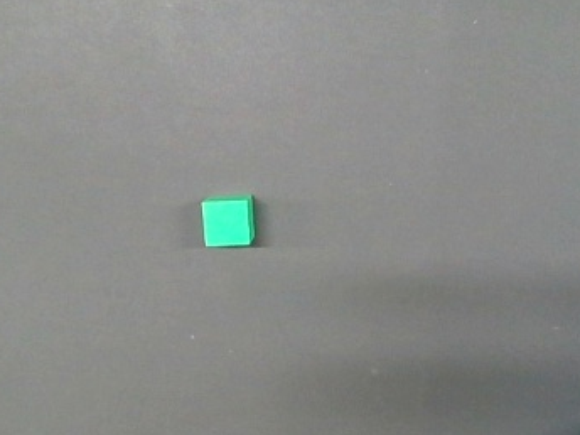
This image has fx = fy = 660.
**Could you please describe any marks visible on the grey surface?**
The grey surface has a few tiny pale specks scattered on it.

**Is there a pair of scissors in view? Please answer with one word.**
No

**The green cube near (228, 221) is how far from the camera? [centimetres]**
51.9 cm or so.

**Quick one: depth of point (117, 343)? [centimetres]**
Depth: 56.4 cm.

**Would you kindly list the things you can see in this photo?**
There is a single green cube on a plain grey surface.

